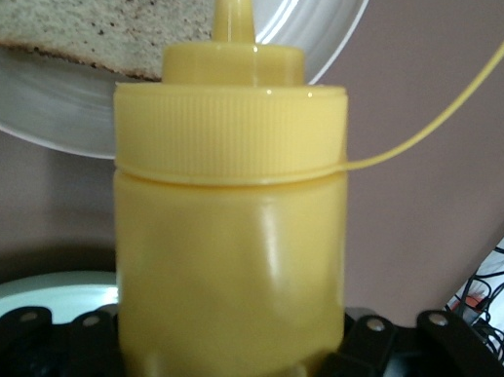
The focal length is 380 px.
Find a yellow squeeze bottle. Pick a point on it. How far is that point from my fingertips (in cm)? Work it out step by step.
Where the fingertips would meet: at (243, 282), depth: about 16.4 cm
Yellow squeeze bottle: at (230, 177), depth: about 7.3 cm
Forward = object depth - fingertip depth = 7.3 - 16.4 = -9.1 cm
Right of the fingertips: about 0.4 cm
Down from the fingertips: about -5.3 cm
Total distance = sqrt(forward^2 + right^2 + down^2) = sqrt((-9.1)^2 + 0.4^2 + (-5.3)^2) = 10.5 cm
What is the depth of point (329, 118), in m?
0.084
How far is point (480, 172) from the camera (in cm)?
37.8
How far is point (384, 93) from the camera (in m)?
0.264
